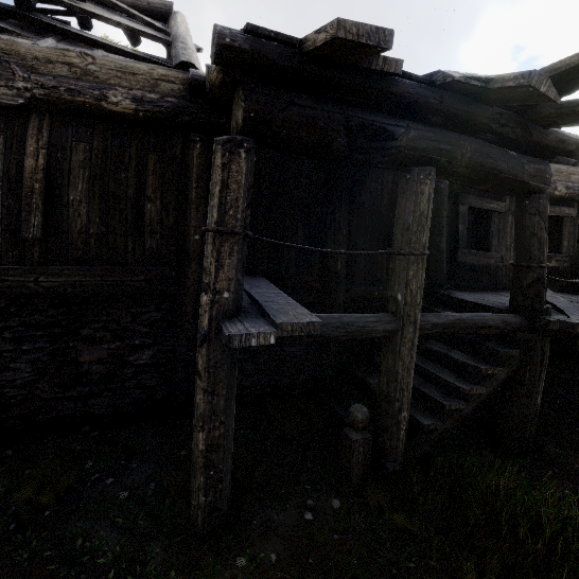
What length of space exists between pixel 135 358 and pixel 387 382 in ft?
12.3

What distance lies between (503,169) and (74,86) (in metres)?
5.75

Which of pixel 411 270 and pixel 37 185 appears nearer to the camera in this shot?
pixel 411 270

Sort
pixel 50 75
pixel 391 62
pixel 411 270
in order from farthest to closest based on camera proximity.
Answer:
pixel 50 75 → pixel 411 270 → pixel 391 62

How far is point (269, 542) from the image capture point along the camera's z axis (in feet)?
11.7

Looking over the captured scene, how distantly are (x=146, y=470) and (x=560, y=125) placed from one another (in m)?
6.86

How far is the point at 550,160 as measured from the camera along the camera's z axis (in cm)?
864

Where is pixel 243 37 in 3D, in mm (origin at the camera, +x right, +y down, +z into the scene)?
(-393, -2190, 2973)

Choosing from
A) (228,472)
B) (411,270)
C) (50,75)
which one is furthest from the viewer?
(50,75)

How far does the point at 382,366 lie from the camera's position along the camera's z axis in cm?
432

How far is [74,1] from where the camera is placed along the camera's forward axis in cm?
619

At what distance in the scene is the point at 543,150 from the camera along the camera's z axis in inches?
183

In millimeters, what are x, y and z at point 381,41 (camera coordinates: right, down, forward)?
(708, -1886, 2574)

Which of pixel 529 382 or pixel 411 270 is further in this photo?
pixel 529 382

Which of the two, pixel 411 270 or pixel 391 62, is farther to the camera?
pixel 411 270

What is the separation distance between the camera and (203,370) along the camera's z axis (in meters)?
3.44

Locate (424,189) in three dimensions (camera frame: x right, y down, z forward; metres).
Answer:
(1.63, -1.19, 4.01)

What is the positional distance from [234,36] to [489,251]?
6.94 m

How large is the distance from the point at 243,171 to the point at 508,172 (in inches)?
141

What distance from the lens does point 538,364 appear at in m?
4.92

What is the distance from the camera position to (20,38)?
15.7ft

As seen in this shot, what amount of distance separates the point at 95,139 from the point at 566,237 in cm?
1029

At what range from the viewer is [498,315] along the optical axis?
15.7ft
